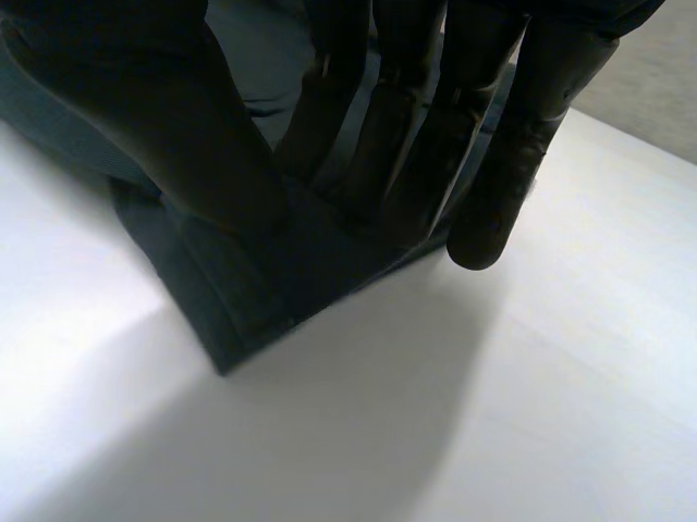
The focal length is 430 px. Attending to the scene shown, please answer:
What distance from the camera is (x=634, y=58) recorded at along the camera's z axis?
54.4 cm

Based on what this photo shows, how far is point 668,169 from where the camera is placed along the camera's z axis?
508mm

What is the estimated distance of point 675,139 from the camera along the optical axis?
21.78 inches

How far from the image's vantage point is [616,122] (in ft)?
1.903

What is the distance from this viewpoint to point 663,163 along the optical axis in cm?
51.5

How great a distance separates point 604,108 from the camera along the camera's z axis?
0.581 m

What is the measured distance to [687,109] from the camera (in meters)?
0.535

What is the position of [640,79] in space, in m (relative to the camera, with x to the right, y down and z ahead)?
(0.383, -0.230, 0.549)

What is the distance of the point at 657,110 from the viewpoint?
552 mm

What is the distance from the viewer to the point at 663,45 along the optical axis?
52.4cm
